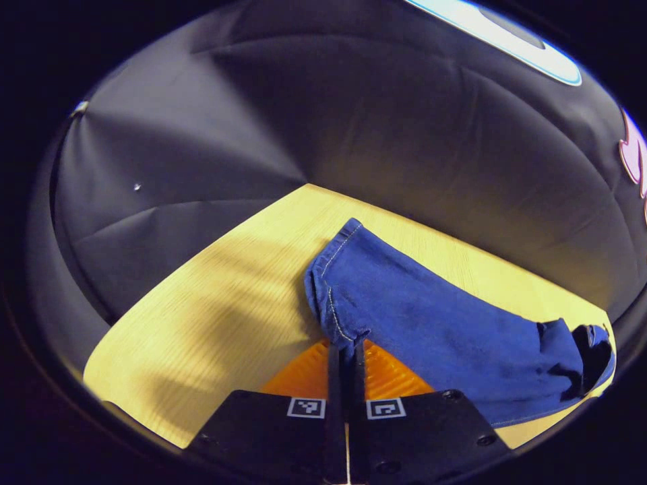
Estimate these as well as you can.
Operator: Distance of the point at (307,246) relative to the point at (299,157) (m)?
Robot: 0.169 m
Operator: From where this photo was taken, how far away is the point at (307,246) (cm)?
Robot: 23.4 cm
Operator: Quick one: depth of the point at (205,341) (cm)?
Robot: 13.1 cm
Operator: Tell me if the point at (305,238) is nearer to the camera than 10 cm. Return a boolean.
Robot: false
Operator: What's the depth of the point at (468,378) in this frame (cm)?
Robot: 11.4 cm
